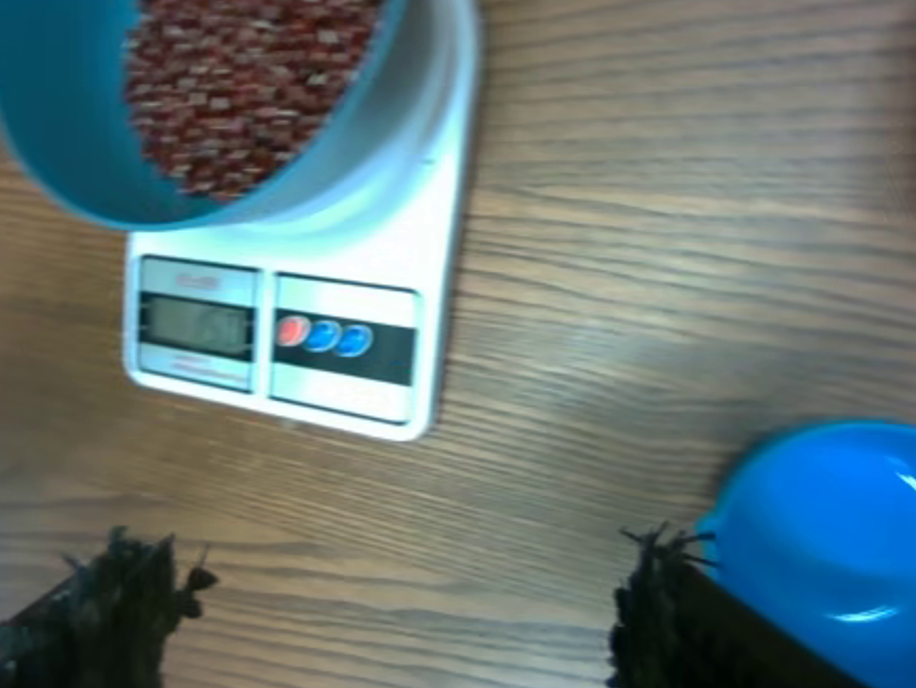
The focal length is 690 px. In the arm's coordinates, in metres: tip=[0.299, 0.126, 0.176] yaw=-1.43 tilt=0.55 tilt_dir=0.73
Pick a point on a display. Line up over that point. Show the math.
Display: at (203, 328)
Going straight down, the gripper lands at: (561, 426)
Error right in the picture ≈ -0.157 m
Error up in the picture ≈ 0.039 m
Picture right, in the arm's axes = (cos(yaw), sin(yaw)) = (cos(-1.43), sin(-1.43)) = (0.140, -0.990)
Picture up, in the arm's axes = (-sin(yaw), cos(yaw)) = (0.990, 0.140)
Move = error right × picture right + error up × picture up = -0.157 × (0.140, -0.990) + 0.039 × (0.990, 0.140) = (0.017, 0.161) m
Goal = tip + move = (0.299, 0.126) + (0.017, 0.161) = (0.316, 0.287) m
Distance to move = √(0.017² + 0.161²) = 0.162 m
Already lined up (within 0.02 m)? 0.162 ≥ 0.02, so no
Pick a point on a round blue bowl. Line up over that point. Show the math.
Round blue bowl: at (887, 545)
Going straight down, the gripper lands at: (561, 426)
Error right in the picture ≈ 0.110 m
Error up in the picture ≈ -0.036 m
Picture right, in the arm's axes = (cos(yaw), sin(yaw)) = (cos(-1.43), sin(-1.43)) = (0.140, -0.990)
Picture up, in the arm's axes = (-sin(yaw), cos(yaw)) = (0.990, 0.140)
Move = error right × picture right + error up × picture up = 0.110 × (0.140, -0.990) + (-0.036) × (0.990, 0.140) = (-0.020, -0.114) m
Goal = tip + move = (0.299, 0.126) + (-0.020, -0.114) = (0.279, 0.012) m
Distance to move = √((-0.020)² + (-0.114)²) = 0.116 m
Already lined up (within 0.02 m)? 0.116 ≥ 0.02, so no
